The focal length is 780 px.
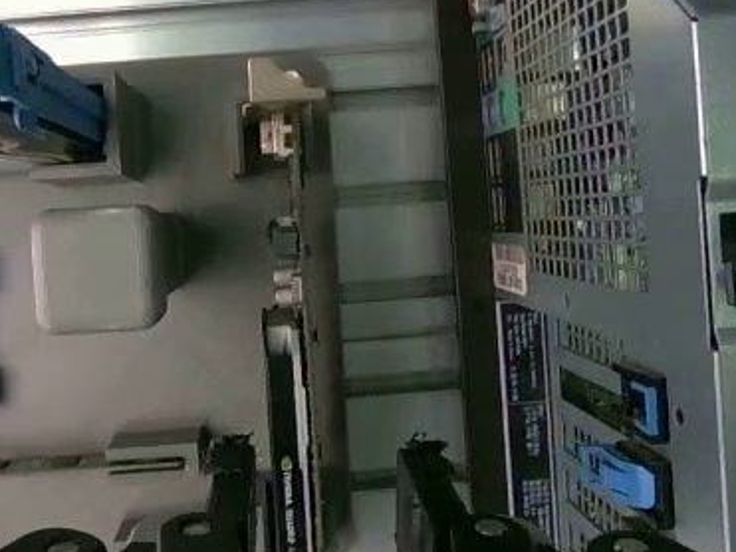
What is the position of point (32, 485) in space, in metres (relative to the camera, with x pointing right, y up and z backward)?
(-0.137, -0.086, -0.310)

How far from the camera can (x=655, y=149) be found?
7.20 inches

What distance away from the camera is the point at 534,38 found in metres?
0.251

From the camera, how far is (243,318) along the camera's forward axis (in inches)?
12.46

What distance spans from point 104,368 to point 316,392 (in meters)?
0.087

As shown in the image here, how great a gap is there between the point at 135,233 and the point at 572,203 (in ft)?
0.431

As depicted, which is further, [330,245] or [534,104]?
[330,245]

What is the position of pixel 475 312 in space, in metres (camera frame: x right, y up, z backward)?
(0.042, -0.014, -0.319)

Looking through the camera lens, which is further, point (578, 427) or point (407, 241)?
point (407, 241)

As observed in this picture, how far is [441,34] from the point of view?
1.009ft

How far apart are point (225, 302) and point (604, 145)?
0.543 feet

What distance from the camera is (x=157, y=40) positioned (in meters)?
0.310

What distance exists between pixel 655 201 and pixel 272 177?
166 mm

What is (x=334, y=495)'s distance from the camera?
327mm

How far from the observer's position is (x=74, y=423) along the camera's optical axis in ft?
1.017

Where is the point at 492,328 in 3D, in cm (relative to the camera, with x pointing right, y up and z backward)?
(4.9, -2.1, -32.0)

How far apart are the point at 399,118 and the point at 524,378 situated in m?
0.116

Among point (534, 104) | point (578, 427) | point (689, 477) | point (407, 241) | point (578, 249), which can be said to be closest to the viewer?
point (689, 477)

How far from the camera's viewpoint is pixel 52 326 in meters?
0.173

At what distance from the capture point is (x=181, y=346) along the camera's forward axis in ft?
1.029

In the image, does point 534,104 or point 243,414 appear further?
point 243,414

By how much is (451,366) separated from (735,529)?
168 mm

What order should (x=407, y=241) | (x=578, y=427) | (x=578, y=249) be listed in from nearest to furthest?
(x=578, y=249)
(x=578, y=427)
(x=407, y=241)
